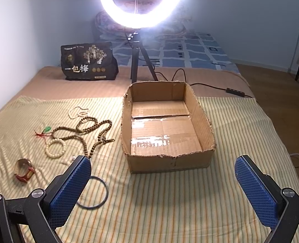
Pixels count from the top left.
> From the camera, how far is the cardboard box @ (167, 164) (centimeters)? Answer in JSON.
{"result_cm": 29.6}
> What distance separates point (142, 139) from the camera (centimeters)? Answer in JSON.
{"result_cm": 39.0}
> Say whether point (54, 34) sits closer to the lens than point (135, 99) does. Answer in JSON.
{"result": false}
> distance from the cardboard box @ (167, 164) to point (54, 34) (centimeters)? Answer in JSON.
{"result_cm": 93.6}
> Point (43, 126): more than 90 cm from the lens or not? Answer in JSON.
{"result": false}
